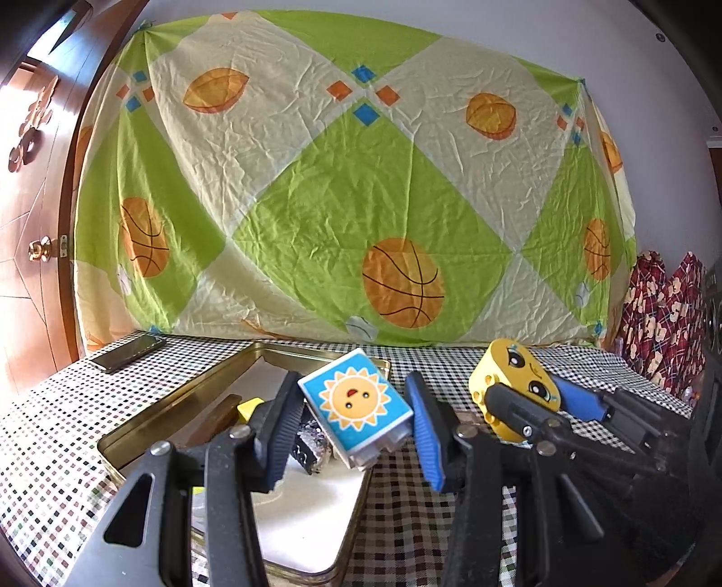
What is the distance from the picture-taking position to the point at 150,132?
36.9cm

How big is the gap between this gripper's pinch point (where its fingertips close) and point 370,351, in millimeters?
381

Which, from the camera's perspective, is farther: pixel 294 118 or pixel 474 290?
pixel 474 290

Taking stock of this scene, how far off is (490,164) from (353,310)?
0.398 metres

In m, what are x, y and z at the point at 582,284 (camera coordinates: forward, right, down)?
(0.508, 0.571, -0.060)

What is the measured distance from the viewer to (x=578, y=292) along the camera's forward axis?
51.2cm

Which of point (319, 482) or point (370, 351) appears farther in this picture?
point (370, 351)

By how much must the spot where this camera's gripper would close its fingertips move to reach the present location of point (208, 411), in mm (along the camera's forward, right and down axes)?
(132, -161, 79)

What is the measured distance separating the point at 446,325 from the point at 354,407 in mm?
444

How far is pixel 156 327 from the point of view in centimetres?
46.3

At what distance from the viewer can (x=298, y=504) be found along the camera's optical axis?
0.548 ft

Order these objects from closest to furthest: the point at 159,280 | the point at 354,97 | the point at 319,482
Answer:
the point at 319,482
the point at 354,97
the point at 159,280

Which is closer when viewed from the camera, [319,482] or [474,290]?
[319,482]

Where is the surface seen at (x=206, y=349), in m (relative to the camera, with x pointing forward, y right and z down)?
(0.453, -0.268, 0.075)

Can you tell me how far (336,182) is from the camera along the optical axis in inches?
16.87

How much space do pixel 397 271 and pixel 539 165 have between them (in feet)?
1.376

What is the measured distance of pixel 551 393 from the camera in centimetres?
12.7

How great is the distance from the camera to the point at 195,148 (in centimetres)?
38.5

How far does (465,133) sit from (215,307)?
590mm

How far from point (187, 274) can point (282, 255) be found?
0.194 metres

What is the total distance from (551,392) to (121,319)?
731 millimetres

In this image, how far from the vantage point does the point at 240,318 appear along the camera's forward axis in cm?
49.3

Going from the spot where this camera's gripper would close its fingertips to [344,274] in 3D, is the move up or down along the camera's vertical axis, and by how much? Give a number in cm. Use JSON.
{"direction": "up", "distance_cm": 9.3}

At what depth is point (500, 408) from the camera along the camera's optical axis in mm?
123

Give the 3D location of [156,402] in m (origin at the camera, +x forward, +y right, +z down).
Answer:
(0.197, -0.182, 0.087)

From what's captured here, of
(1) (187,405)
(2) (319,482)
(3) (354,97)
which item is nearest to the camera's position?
(2) (319,482)

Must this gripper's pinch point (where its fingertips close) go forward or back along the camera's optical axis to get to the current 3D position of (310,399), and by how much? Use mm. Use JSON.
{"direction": "back", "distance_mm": 27}
